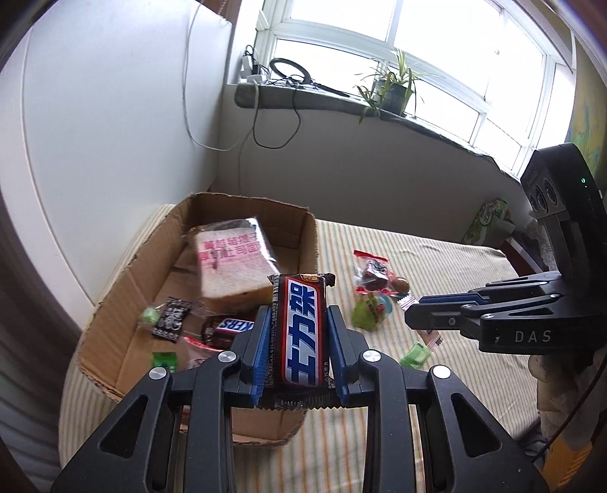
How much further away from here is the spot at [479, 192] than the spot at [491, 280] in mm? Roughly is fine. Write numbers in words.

Three hundred ninety-four millimetres

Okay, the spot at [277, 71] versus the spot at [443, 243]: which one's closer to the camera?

The spot at [443, 243]

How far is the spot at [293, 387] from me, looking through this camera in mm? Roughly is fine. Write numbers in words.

Ninety millimetres

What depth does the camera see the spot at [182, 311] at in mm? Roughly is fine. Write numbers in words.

Two hundred eight millimetres

